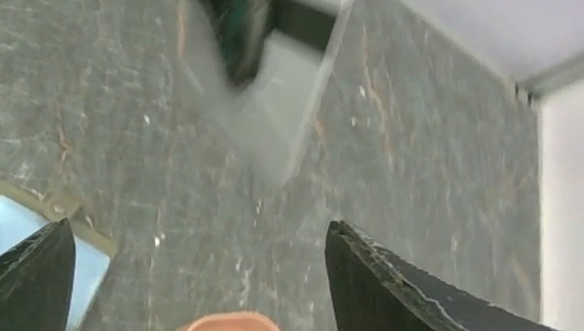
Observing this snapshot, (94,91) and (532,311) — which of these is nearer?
(94,91)

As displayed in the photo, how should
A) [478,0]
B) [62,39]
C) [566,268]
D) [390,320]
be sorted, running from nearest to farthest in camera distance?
1. [390,320]
2. [62,39]
3. [566,268]
4. [478,0]

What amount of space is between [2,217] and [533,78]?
2.794 feet

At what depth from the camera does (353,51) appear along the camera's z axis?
72.7cm

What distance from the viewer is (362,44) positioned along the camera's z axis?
0.743 m

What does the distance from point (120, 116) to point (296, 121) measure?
0.376 metres

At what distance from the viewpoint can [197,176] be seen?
20.65 inches

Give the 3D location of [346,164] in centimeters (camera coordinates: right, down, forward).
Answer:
(5.6, -0.1, 65.1)

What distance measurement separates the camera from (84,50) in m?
0.498

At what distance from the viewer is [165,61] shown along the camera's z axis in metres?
0.548

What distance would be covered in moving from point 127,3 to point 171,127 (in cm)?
12.8

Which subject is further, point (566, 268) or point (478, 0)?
point (478, 0)

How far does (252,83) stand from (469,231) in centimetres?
61.7

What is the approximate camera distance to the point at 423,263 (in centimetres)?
66.8

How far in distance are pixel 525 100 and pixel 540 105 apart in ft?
0.215

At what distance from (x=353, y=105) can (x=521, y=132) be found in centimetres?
32.4

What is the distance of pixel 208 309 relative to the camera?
0.486 metres

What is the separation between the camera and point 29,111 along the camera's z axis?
17.61 inches

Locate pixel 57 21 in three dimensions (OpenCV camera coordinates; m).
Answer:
(-0.204, -0.125, 0.491)

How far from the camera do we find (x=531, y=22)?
0.915 metres

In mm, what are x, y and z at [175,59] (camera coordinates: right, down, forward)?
(-112, -101, 556)

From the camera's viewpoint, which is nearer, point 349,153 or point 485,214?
point 349,153

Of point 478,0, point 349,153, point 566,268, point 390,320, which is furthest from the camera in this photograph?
point 478,0
